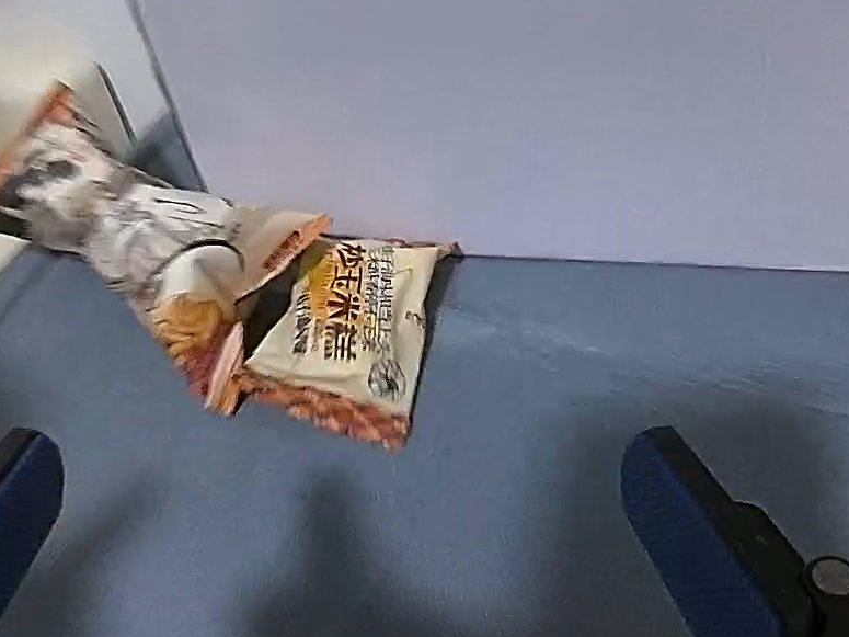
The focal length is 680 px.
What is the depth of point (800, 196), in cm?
18.9
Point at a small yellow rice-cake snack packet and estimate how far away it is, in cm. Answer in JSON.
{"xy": [337, 361], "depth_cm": 21.2}
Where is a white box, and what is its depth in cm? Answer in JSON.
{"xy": [745, 93], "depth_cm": 17.2}
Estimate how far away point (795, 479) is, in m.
0.158
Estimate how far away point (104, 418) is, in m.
0.231
